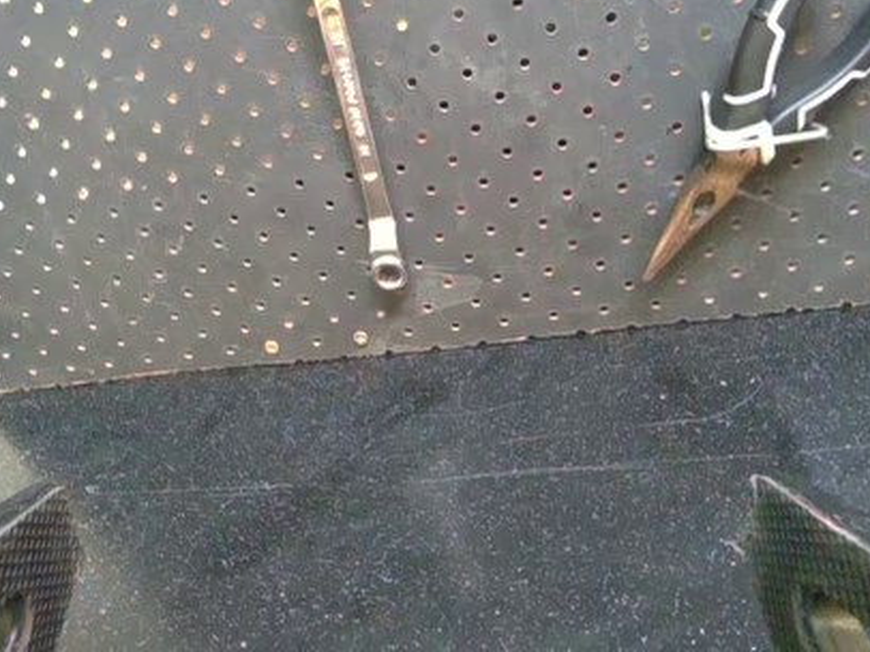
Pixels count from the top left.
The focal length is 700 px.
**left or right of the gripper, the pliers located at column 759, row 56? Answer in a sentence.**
The lateral correction needed for the pliers located at column 759, row 56 is to the right.

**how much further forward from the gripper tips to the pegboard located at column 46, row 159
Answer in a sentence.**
The forward distance from the fingertips along the tool axis to the pegboard located at column 46, row 159 is 0.262 m.

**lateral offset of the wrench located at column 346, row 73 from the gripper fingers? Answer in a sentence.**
The arm's lateral step to align the jaws with the wrench located at column 346, row 73 is 0.038 m to the left.

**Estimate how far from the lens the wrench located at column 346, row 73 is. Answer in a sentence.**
The distance from the camera to the wrench located at column 346, row 73 comes out to 0.309 m.

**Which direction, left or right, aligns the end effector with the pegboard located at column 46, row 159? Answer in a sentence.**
Compared with the jaws, the pegboard located at column 46, row 159 is off to the left.

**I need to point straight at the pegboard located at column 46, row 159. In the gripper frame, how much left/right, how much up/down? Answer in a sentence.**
The gripper should go 0.198 m to the left and 0.036 m down.

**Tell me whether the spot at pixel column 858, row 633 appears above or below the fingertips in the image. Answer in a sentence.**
In the image, the spot at pixel column 858, row 633 is below the fingertips.

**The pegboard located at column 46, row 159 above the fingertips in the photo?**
Yes.

